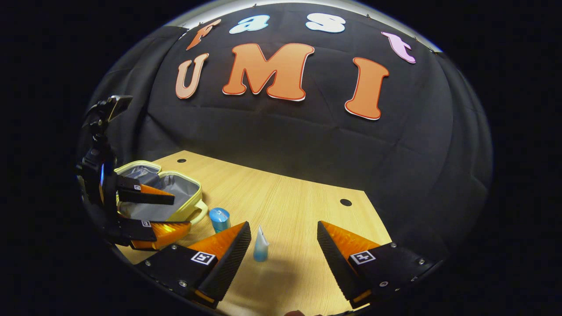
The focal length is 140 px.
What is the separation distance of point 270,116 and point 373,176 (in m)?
0.551

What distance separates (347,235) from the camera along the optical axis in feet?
0.334

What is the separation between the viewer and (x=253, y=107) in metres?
0.518

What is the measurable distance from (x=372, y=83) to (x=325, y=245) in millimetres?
588

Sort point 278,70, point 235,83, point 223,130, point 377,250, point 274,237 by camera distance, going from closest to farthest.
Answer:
point 377,250
point 274,237
point 278,70
point 235,83
point 223,130

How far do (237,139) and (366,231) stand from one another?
65.9 cm

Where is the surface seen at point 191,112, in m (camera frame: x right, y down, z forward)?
(-0.478, -0.291, 0.575)

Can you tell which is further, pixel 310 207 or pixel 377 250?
pixel 310 207

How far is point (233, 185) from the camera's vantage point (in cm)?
51.7

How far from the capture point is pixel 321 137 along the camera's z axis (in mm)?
527

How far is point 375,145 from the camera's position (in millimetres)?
487

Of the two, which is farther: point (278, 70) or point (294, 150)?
point (294, 150)

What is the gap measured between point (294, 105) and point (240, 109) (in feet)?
0.738

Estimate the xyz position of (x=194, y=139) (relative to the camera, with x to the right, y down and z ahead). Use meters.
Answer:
(-0.485, -0.138, 0.654)

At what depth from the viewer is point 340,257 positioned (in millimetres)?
71

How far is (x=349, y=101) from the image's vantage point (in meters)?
0.433

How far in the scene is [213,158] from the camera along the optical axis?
692mm
